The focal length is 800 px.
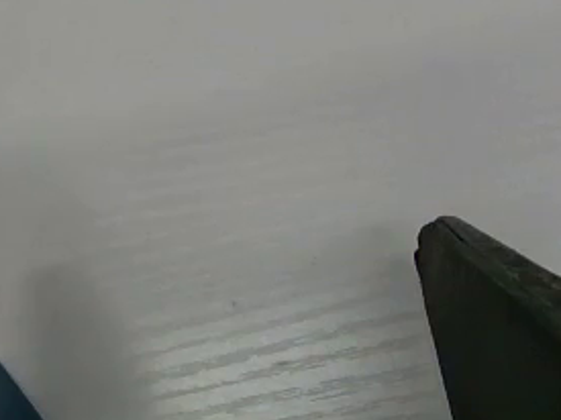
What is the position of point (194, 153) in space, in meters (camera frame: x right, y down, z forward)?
(-0.019, -0.012, 0.172)

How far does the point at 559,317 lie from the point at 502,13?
95 mm

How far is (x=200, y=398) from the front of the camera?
15.8 cm

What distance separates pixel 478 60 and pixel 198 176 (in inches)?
2.55

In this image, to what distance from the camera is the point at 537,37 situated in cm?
17.1

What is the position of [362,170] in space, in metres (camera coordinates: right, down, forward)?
(0.017, -0.008, 0.167)

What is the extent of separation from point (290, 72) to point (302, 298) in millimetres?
50

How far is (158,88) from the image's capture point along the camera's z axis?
17.8 cm

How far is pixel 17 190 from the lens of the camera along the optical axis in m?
0.175

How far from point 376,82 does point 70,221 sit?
73mm

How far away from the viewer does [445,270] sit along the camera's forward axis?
0.141 metres

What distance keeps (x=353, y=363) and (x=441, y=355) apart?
0.018m

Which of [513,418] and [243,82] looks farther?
[243,82]

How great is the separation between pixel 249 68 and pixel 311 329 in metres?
0.059

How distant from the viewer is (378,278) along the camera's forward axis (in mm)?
161

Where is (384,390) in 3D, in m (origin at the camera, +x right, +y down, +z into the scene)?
(0.019, 0.034, 0.155)

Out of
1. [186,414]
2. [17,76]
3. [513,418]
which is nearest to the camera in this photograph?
[513,418]

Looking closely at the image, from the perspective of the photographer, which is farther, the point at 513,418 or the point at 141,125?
the point at 141,125

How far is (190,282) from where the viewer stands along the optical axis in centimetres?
16.5

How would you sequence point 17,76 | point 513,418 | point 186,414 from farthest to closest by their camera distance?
point 17,76 → point 186,414 → point 513,418

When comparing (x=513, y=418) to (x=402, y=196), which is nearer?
(x=513, y=418)

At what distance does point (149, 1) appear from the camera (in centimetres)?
18.5

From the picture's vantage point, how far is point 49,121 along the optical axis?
179mm
